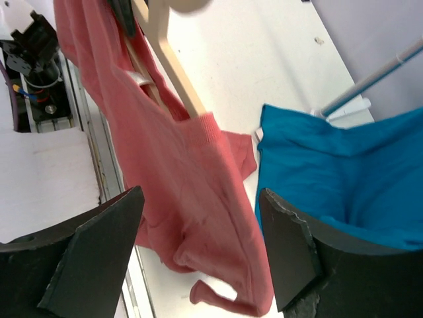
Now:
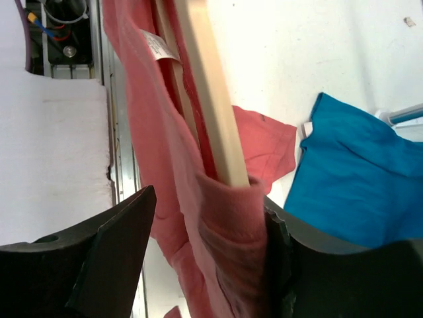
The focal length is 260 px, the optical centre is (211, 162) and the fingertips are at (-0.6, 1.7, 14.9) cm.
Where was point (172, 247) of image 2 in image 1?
[168, 250]
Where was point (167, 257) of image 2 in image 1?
[164, 261]
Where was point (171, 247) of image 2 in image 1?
[167, 251]
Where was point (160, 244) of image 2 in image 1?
[157, 250]
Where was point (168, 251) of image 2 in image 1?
[164, 255]
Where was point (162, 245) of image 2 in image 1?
[159, 250]
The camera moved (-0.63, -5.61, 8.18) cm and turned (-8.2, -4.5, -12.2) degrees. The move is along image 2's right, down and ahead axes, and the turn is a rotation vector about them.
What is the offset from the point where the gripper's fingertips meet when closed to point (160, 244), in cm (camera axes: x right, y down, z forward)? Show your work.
Match in image 1: (157, 250)
Lens distortion: small
Without the rotation = (157, 250) rotated by (8.2, 4.5, 12.2) degrees = (167, 199)
Parallax in y = 199 − 244 = -45 px
Pixels from centre = 199 − 162 = 37 px
Depth = (focal length × move down − pixels from centre × move ahead) ÷ parallax = (260 × (-5.61) − 37 × 8.18) ÷ (-45) = (-1458.6 − 302.66) ÷ (-45) = -1761.26 ÷ (-45) = 39.1 cm
Right of the camera = (x − centre x) × depth ÷ focal length = (160 − 211) × 39.1 ÷ 260 = -7.7 cm
Down from the camera = (y − centre y) × depth ÷ focal length = (244 − 162) × 39.1 ÷ 260 = 12.3 cm
From the fingertips = (right, down, depth) − fingertips = (-7.7, 12.3, 39.1) − (-0.6, 1.7, 14.9) = (-7.1, 10.6, 24.2) cm
Would closing now pinch that exact spot? no
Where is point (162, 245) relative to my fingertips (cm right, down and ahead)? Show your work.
Match in image 1: (159, 250)
Lens distortion: small
Without the rotation = (159, 250) rotated by (8.2, 4.5, 12.2) degrees = (169, 199)
Parallax in y = 199 − 245 = -46 px
Pixels from centre = 199 − 162 = 37 px
Depth = (focal length × move down − pixels from centre × move ahead) ÷ parallax = (260 × (-5.61) − 37 × 8.18) ÷ (-46) = (-1458.6 − 302.66) ÷ (-46) = -1761.26 ÷ (-46) = 38.3 cm
Right of the camera = (x − centre x) × depth ÷ focal length = (162 − 211) × 38.3 ÷ 260 = -7.2 cm
Down from the camera = (y − centre y) × depth ÷ focal length = (245 − 162) × 38.3 ÷ 260 = 12.2 cm
From the fingertips = (right, down, depth) − fingertips = (-7.2, 12.2, 38.3) − (-0.6, 1.7, 14.9) = (-6.6, 10.5, 23.4) cm
Would closing now pinch that exact spot? no
